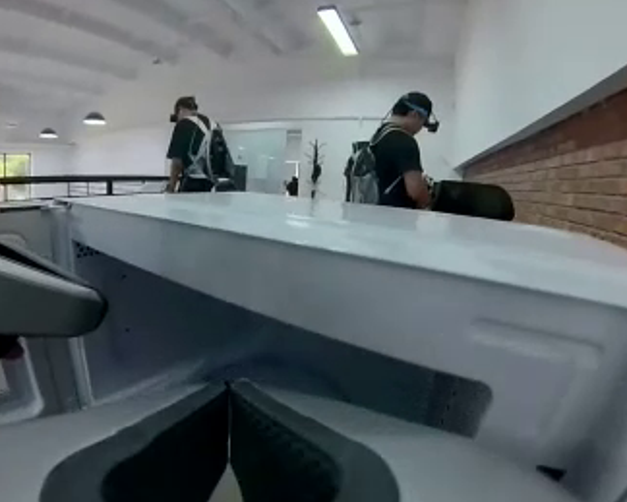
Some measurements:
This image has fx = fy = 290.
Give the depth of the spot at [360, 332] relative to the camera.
100 millimetres.
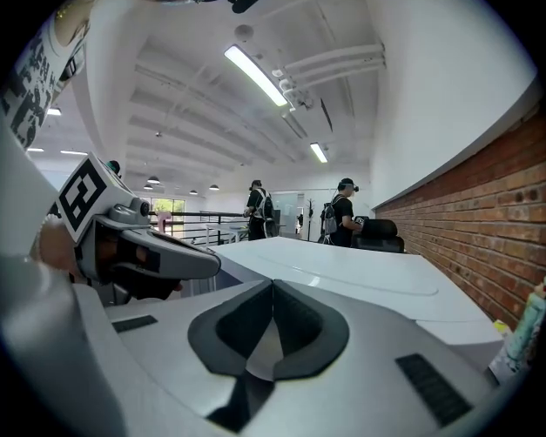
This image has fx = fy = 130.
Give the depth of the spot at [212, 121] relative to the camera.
2951 millimetres.
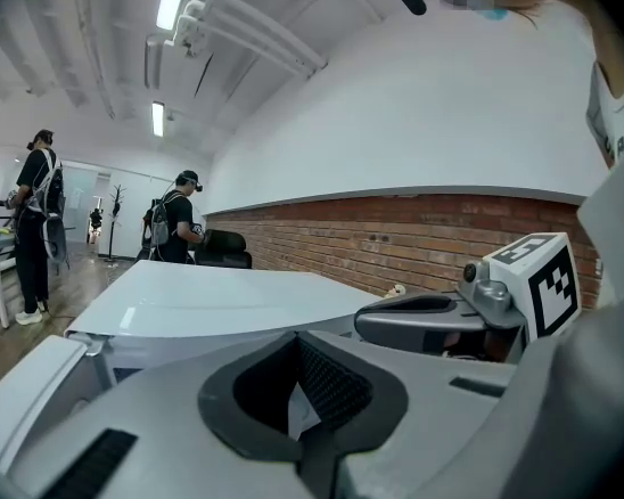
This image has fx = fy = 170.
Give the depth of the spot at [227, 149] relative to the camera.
2899 millimetres.
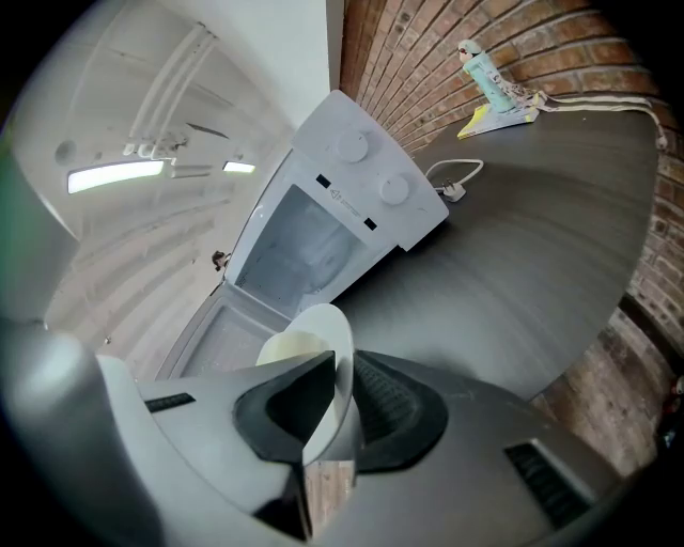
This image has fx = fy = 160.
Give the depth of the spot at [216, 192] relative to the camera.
3438 millimetres.
